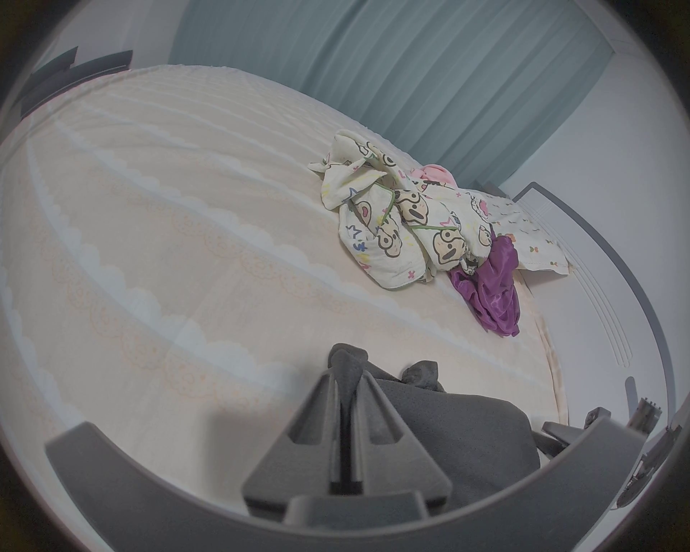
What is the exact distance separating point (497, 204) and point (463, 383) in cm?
110.1

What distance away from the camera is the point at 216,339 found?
0.082 m

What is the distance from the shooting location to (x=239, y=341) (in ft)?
0.288

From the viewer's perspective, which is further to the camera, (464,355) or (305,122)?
(305,122)

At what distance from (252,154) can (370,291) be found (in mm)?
207

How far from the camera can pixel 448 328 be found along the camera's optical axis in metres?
0.186

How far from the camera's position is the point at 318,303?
0.410ft

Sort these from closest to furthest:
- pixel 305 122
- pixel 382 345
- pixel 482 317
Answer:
pixel 382 345 < pixel 482 317 < pixel 305 122

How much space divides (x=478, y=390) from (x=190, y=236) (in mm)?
297

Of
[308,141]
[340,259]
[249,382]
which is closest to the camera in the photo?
[249,382]

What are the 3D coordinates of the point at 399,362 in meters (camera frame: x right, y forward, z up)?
(0.041, 0.130, -0.065)

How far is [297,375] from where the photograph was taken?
94 millimetres

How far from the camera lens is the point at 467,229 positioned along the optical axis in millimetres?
204

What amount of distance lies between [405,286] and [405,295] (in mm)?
11

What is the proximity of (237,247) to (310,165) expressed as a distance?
0.566ft

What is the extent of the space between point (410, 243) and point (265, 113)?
399mm

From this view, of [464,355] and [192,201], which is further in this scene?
[464,355]

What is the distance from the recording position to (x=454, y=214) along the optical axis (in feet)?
0.656

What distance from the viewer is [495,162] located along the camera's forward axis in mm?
1046

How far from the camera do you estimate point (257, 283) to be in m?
0.110

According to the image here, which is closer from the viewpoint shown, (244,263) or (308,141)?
(244,263)

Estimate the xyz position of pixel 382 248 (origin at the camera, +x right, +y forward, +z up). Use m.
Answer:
(0.030, 0.145, 0.022)

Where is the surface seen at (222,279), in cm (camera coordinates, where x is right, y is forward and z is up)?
(-7.3, 10.0, -0.2)
